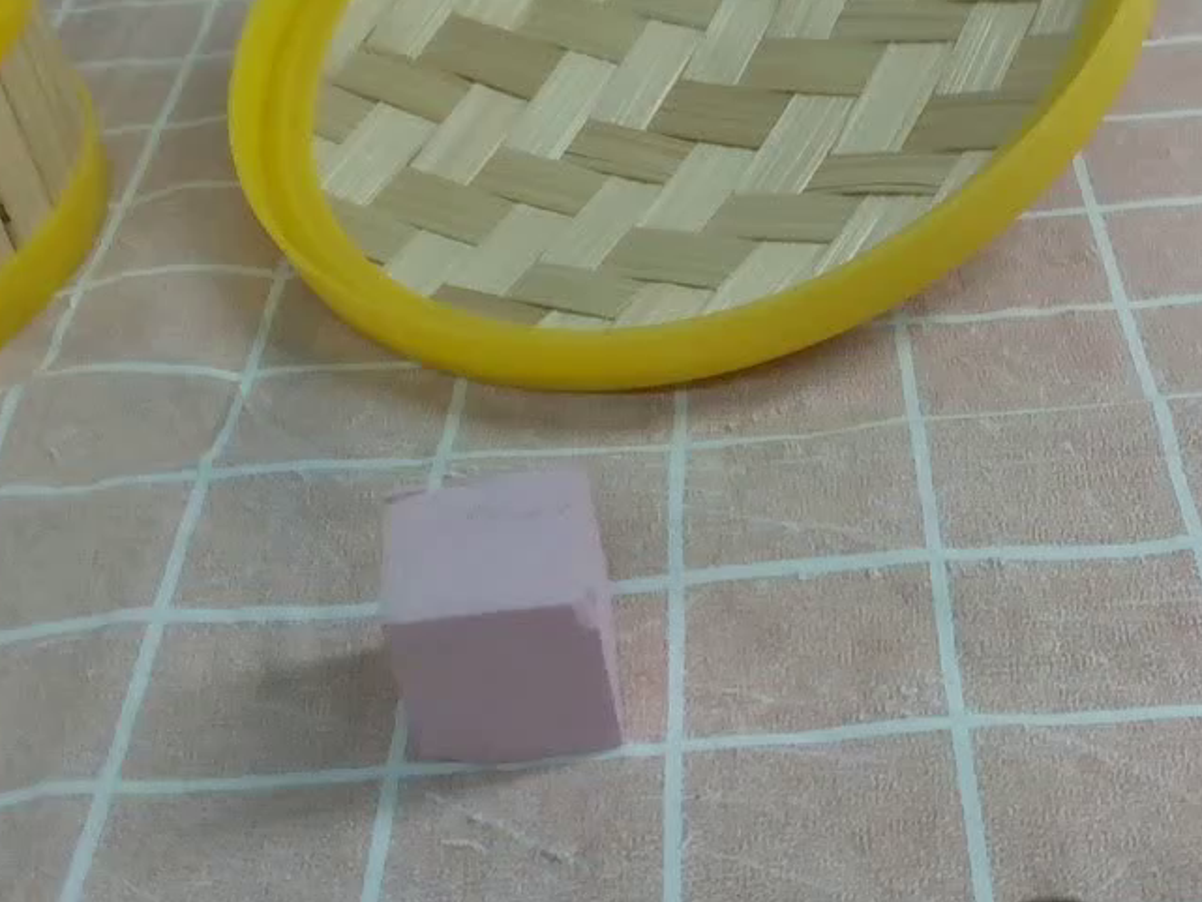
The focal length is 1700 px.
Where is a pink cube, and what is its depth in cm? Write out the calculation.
Pixel: (499, 614)
Opposite edges: (482, 479), (513, 763)
Size in pixels = sqrt((513 - 482)^2 + (763 - 479)^2) = 286 px
Actual size ≈ 4.8 cm
Distance from the camera = focal length * actual size / size in pixels = 1700 * 4.8 / 286 = 28.5 cm
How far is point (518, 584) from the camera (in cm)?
26.8
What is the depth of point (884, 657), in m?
0.297
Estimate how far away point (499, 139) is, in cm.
42.3
